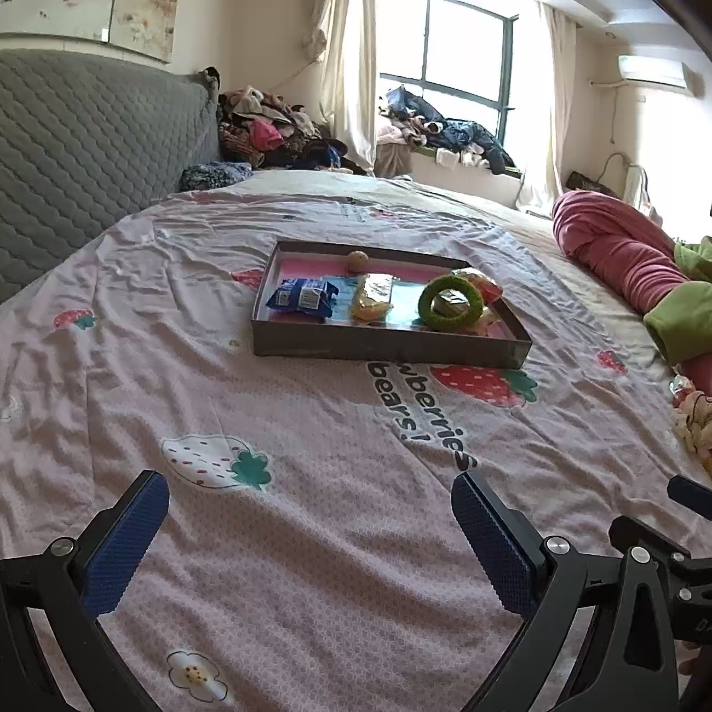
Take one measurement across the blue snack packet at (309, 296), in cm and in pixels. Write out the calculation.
True size ≈ 6.2 cm
Edges: (275, 292), (331, 300)
Size in pixels = √((331 - 275)² + (300 - 292)²) = 57 px
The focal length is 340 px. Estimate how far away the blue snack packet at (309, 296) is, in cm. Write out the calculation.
Depth = focal length × true size / size in pixels = 340 × 6.2 / 57 = 37.0 cm
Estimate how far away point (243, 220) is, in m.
0.640
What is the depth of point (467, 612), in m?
0.137
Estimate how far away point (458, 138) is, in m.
2.170
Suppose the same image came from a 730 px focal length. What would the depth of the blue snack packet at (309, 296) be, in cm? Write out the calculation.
Depth = focal length × true size / size in pixels = 730 × 6.2 / 57 = 79.4 cm
